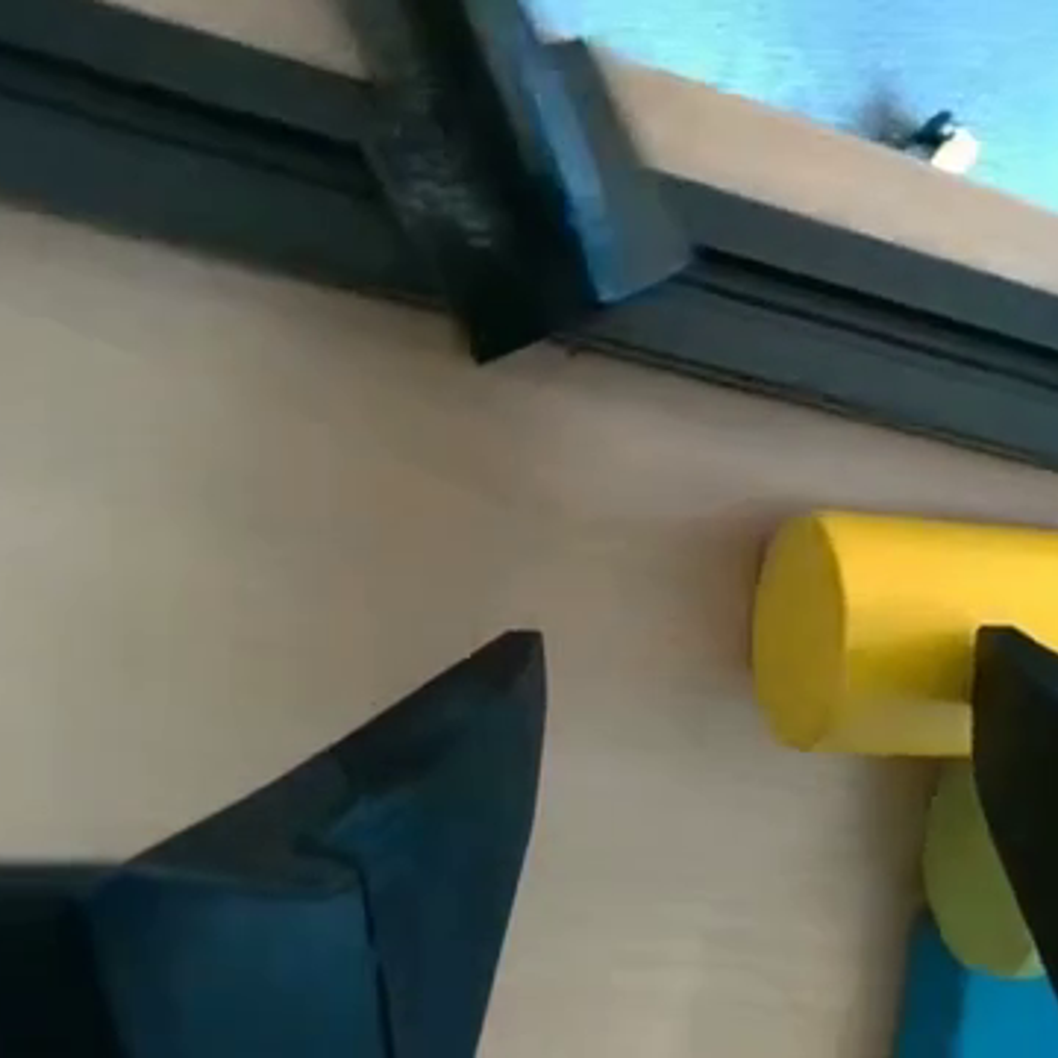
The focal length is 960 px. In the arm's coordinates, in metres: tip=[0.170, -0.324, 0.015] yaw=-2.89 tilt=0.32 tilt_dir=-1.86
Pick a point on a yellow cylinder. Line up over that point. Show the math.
Yellow cylinder: at (983, 586)
Spot straight below the gripper: (699, 642)
Offset right in the picture ~ 0.027 m
Offset up in the picture ~ 0.010 m
Picture right, in the arm's axes = (cos(yaw), sin(yaw)) = (cos(-2.89), sin(-2.89)) = (-0.969, -0.249)
Picture up, in the arm's axes = (-sin(yaw), cos(yaw)) = (0.249, -0.969)
Move = offset right * picture right + offset up * picture up = 0.027 * (-0.969, -0.249) + 0.010 * (0.249, -0.969) = (-0.024, -0.016) m
Target = tip + move = (0.170, -0.324) + (-0.024, -0.016) = (0.146, -0.340) m
Distance to move = sqrt((-0.024)**2 + (-0.016)**2) = 0.029 m
Lined up to begin with (within 0.02 m)? 0.029 >= 0.02, so no
